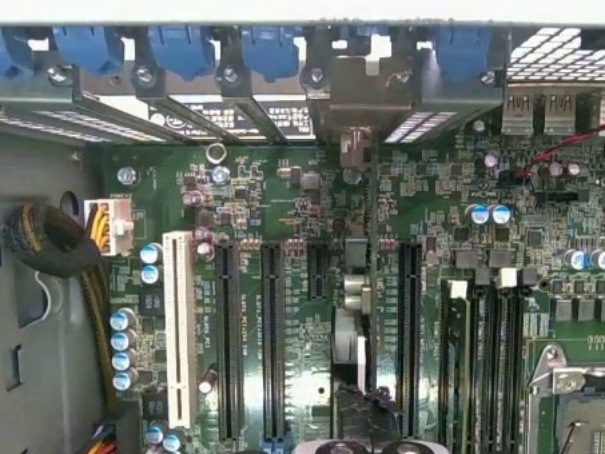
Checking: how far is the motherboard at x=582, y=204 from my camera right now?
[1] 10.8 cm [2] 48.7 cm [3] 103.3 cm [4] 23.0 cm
[4] 23.0 cm
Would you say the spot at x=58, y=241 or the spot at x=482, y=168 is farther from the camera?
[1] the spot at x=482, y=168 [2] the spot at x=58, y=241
[1] the spot at x=482, y=168
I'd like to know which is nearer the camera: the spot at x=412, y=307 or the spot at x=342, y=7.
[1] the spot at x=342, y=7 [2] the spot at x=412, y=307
[1] the spot at x=342, y=7
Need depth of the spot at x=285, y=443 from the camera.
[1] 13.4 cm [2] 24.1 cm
[2] 24.1 cm
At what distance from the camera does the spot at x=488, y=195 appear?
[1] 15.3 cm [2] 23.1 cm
[2] 23.1 cm
